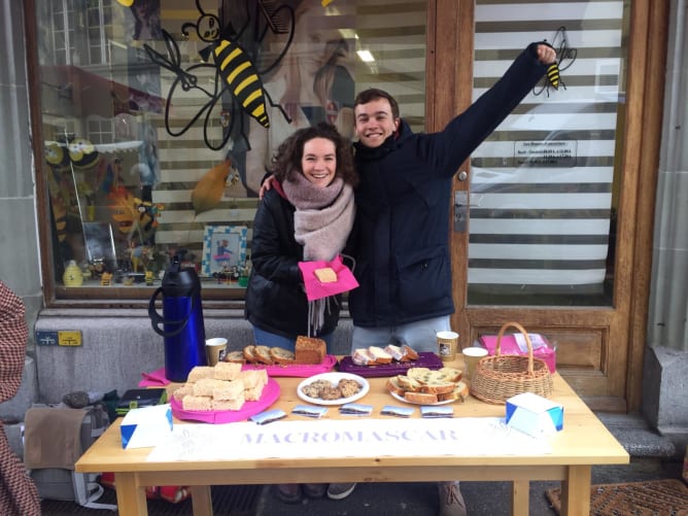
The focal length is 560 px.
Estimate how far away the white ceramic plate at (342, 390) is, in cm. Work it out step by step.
Endpoints: (296, 391), (369, 386)
True size ≈ 28.8 cm
Apparent size = √((369 - 296)² + (391 - 386)²) = 73 px
Depth = focal length × true size / apparent size = 560 × 28.8 / 73 = 220.9 cm
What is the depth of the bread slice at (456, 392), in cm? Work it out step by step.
Endpoints: (440, 402), (463, 382)
True size ≈ 11.4 cm
Apparent size = √((463 - 440)² + (402 - 382)²) = 30 px
Depth = focal length × true size / apparent size = 560 × 11.4 / 30 = 212.8 cm
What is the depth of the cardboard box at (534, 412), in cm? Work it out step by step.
Endpoints: (505, 404), (563, 426)
True size ≈ 20.3 cm
Apparent size = √((563 - 505)² + (426 - 404)²) = 62 px
Depth = focal length × true size / apparent size = 560 × 20.3 / 62 = 183.4 cm
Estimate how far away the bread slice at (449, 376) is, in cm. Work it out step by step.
Endpoints: (441, 374), (462, 374)
True size ≈ 8.4 cm
Apparent size = 462 - 441 = 21 px
Depth = focal length × true size / apparent size = 560 × 8.4 / 21 = 224.0 cm
